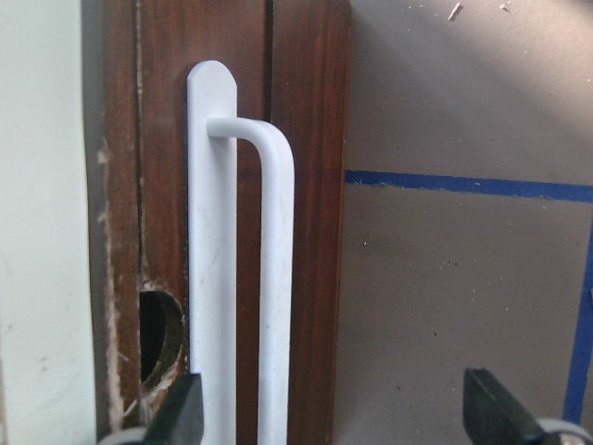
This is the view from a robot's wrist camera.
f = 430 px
farthest of the point at (246, 167) and the white bar handle located at (275, 278): The point at (246, 167).
camera range to the point at (147, 216): 14.4 cm.
the point at (559, 129) ↔ the point at (170, 95) distance: 22.2 cm.
